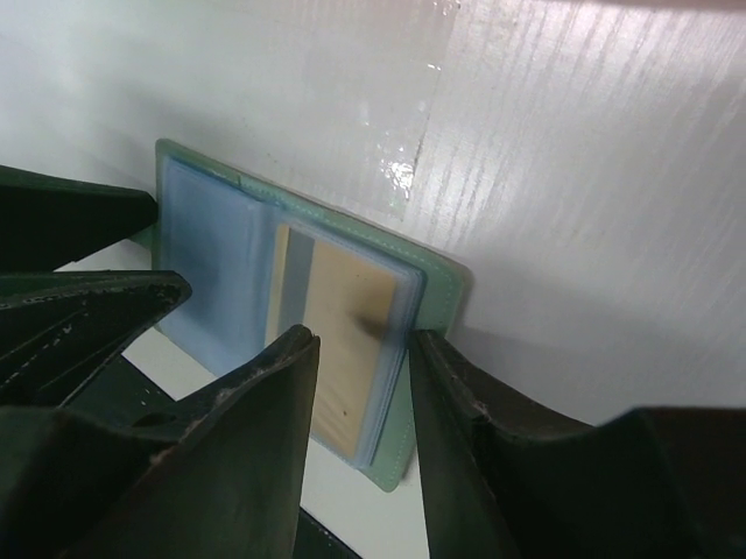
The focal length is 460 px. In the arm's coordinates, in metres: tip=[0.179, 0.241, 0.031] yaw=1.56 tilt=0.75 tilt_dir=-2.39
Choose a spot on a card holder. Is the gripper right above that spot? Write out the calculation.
Card holder: at (271, 261)
Spot straight below the gripper: (391, 313)
Gap right in the picture ≈ -0.057 m
Gap up in the picture ≈ 0.009 m
Picture right, in the arm's axes = (cos(yaw), sin(yaw)) = (cos(1.56), sin(1.56)) = (0.011, 1.000)
Picture up, in the arm's axes = (-sin(yaw), cos(yaw)) = (-1.000, 0.011)
Move = gap right × picture right + gap up × picture up = -0.057 × (0.011, 1.000) + 0.009 × (-1.000, 0.011) = (-0.010, -0.057) m
Goal = tip + move = (0.179, 0.241) + (-0.010, -0.057) = (0.169, 0.184) m
Length of the move = √((-0.010)² + (-0.057)²) = 0.058 m
Lined up (within 0.02 m)? 0.058 ≥ 0.02, so no
